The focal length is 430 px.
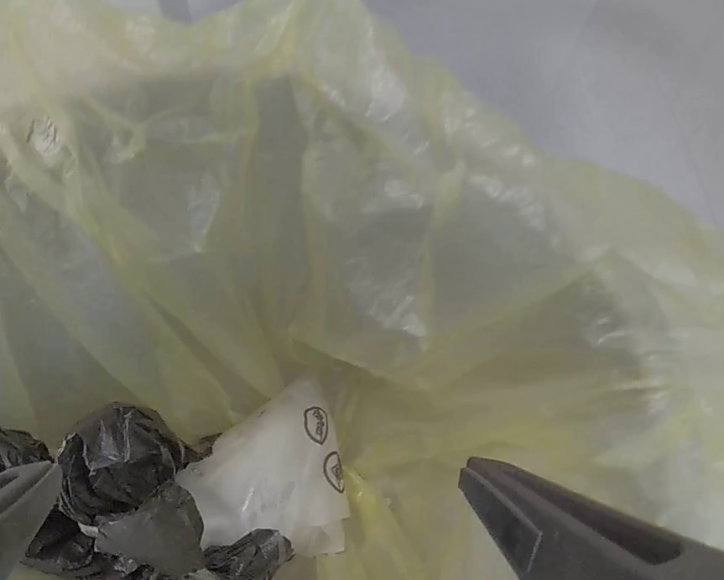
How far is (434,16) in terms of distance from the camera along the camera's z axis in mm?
503

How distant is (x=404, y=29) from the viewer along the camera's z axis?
1.589 ft

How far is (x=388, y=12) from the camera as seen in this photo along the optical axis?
49.8 centimetres

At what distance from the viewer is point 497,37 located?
0.498 meters

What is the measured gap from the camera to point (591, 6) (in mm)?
563

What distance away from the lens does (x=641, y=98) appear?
1.600ft

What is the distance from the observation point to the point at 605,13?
0.561m

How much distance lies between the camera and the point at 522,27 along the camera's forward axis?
1.686 ft
